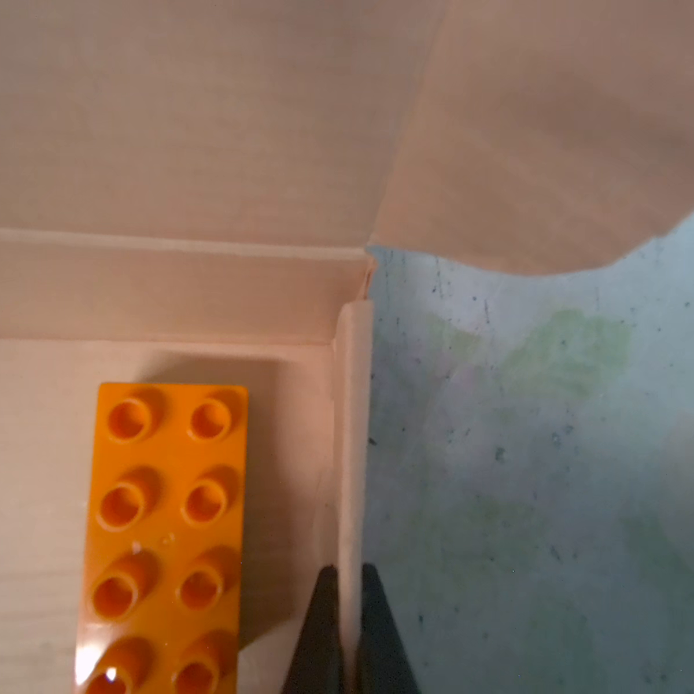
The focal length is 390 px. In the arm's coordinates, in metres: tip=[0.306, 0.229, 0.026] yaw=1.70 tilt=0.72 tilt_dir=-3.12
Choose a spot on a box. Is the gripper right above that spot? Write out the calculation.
Box: pixel (85, 194)
Going straight down, the gripper lands at: (333, 568)
Gap right in the image ≈ -0.042 m
Gap up in the image ≈ 0.064 m
Image right, in the arm's axes = (cos(yaw), sin(yaw)) = (cos(1.70), sin(1.70)) = (-0.129, 0.992)
Image up, in the arm's axes = (-sin(yaw), cos(yaw)) = (-0.992, -0.129)
Move = gap right * image right + gap up * image up = -0.042 * (-0.129, 0.992) + 0.064 * (-0.992, -0.129) = (-0.058, -0.050) m
New position = tip + move = (0.306, 0.229) + (-0.058, -0.050) = (0.248, 0.179) m
Length of the move = sqrt((-0.058)^2 + (-0.050)^2) = 0.077 m
Lined up (within 0.02 m)? 0.077 >= 0.02, so no
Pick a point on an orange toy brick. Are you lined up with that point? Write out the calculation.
Orange toy brick: pixel (162, 557)
Going straight down, the gripper lands at: (333, 568)
Gap right in the image ≈ -0.040 m
Gap up in the image ≈ 0.008 m
Image right, in the arm's axes = (cos(yaw), sin(yaw)) = (cos(1.70), sin(1.70)) = (-0.129, 0.992)
Image up, in the arm's axes = (-sin(yaw), cos(yaw)) = (-0.992, -0.129)
Move = gap right * image right + gap up * image up = -0.040 * (-0.129, 0.992) + 0.008 * (-0.992, -0.129) = (-0.003, -0.041) m
New position = tip + move = (0.306, 0.229) + (-0.003, -0.041) = (0.303, 0.188) m
Length of the move = sqrt((-0.003)^2 + (-0.041)^2) = 0.041 m
Lined up (within 0.02 m)? 0.041 >= 0.02, so no
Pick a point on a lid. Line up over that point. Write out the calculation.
Lid: pixel (127, 133)
Going straight down, the gripper lands at: (333, 568)
Gap right in the image ≈ -0.033 m
Gap up in the image ≈ 0.066 m
Image right, in the arm's axes = (cos(yaw), sin(yaw)) = (cos(1.70), sin(1.70)) = (-0.129, 0.992)
Image up, in the arm's axes = (-sin(yaw), cos(yaw)) = (-0.992, -0.129)
Move = gap right * image right + gap up * image up = -0.033 * (-0.129, 0.992) + 0.066 * (-0.992, -0.129) = (-0.061, -0.041) m
New position = tip + move = (0.306, 0.229) + (-0.061, -0.041) = (0.245, 0.188) m
Length of the move = sqrt((-0.061)^2 + (-0.041)^2) = 0.073 m
Lined up to begin with (within 0.02 m)? 0.073 >= 0.02, so no
